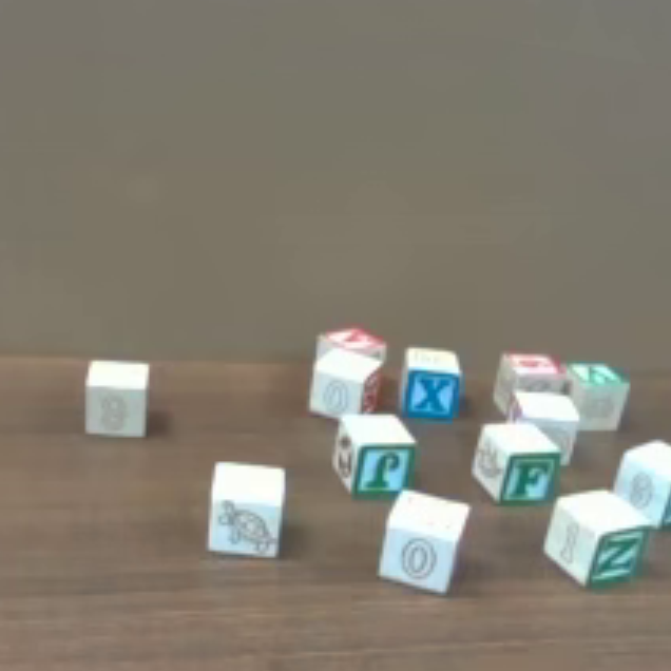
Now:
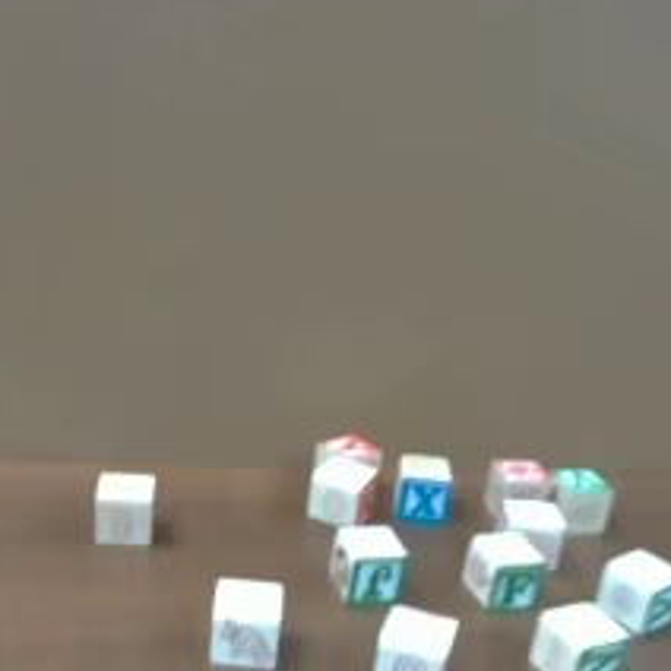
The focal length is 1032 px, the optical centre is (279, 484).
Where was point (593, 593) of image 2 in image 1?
[610, 482]
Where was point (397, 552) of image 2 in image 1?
[404, 440]
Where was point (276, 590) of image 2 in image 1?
[278, 475]
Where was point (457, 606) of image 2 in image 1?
[467, 495]
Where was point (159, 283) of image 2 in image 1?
[152, 160]
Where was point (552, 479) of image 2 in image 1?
[564, 373]
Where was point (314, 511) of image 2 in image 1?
[316, 404]
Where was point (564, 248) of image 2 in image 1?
[580, 127]
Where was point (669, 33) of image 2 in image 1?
out of view
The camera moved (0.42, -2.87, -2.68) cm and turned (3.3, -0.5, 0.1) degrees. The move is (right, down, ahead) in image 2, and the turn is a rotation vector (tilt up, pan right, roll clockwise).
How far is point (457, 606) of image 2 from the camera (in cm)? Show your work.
Match in image 1: (467, 495)
Lens distortion: small
With the camera's turn undone = (467, 495) rotated by (-3.3, 0.5, -0.1) degrees = (477, 554)
Disparity in y = 554 - 606 = -52 px
Pixels from centre = 554 - 484 = 70 px
Depth = (focal length * move down - pixels from centre * move ahead) / disparity = (1032 * (-2.87) - 70 * (-2.68)) / (-52) = (-2961.84 - (-187.6)) / (-52) = -2774.24 / (-52) = 53.4 cm
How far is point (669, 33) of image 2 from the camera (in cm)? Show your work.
Match in image 1: out of view, so can't triangulate
Depth by eye ≈ 58.4 cm
